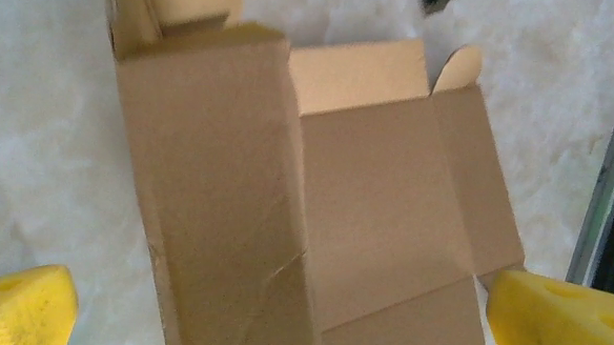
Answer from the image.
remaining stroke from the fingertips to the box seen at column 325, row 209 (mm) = 165
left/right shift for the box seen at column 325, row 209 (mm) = right: 30
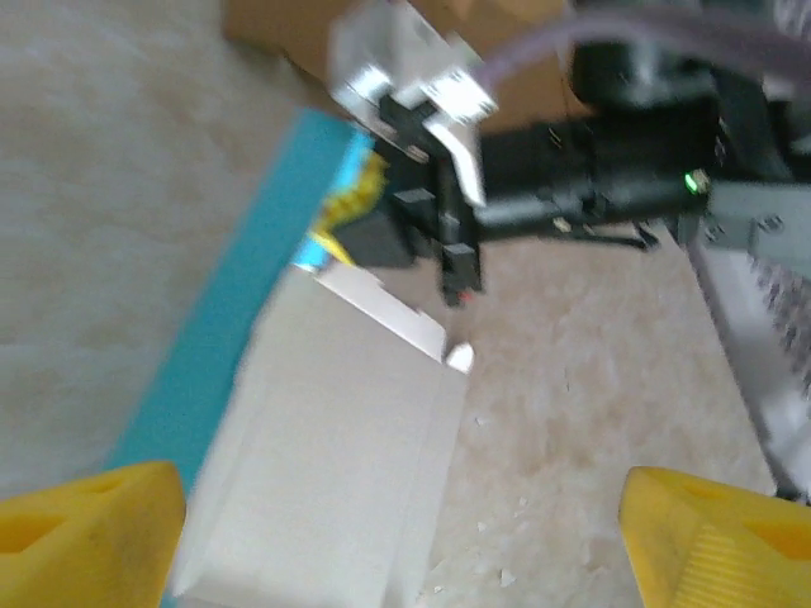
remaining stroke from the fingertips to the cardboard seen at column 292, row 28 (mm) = 391
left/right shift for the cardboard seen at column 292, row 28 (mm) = left: 89
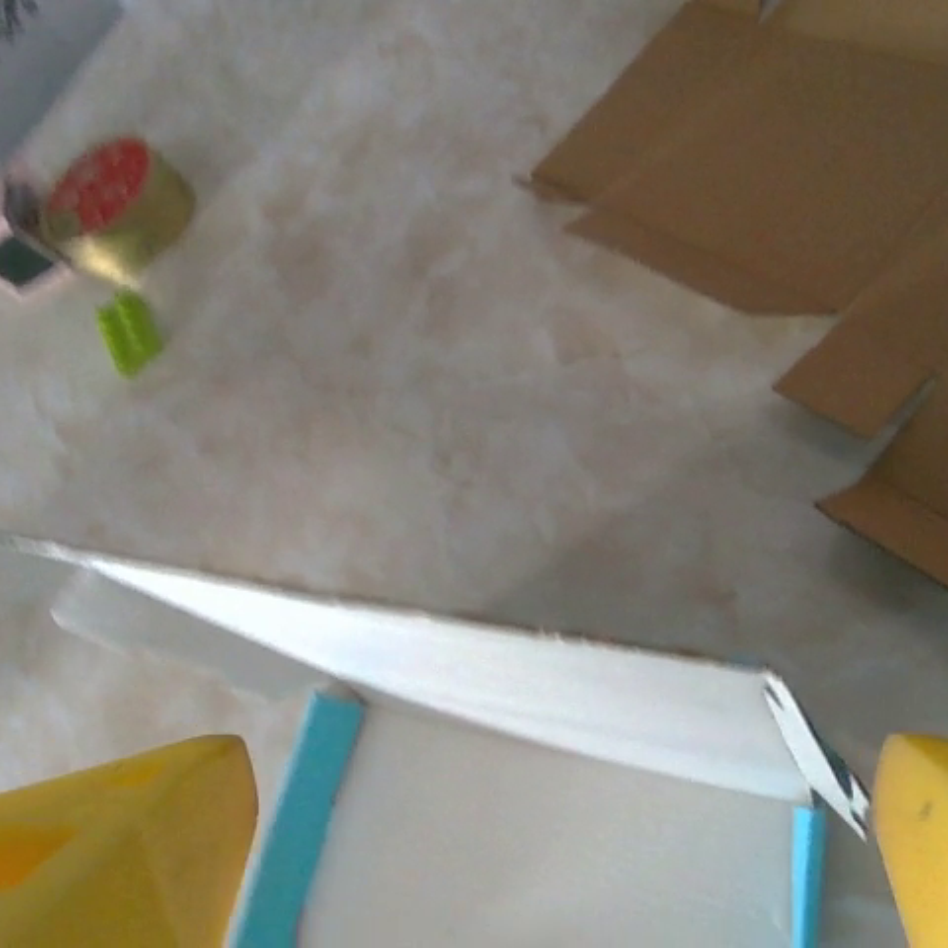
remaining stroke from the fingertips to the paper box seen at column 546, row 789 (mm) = 153
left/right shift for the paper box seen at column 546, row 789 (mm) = left: 6
